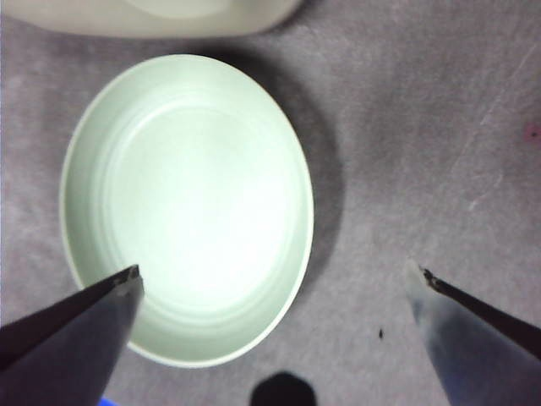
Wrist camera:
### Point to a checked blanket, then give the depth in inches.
I don't see any checked blanket in this image.

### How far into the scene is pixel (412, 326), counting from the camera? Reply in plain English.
Looking through the camera, pixel (412, 326) is about 8.5 inches away.

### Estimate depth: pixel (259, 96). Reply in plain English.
The distance between the camera and pixel (259, 96) comes out to 8.8 inches.

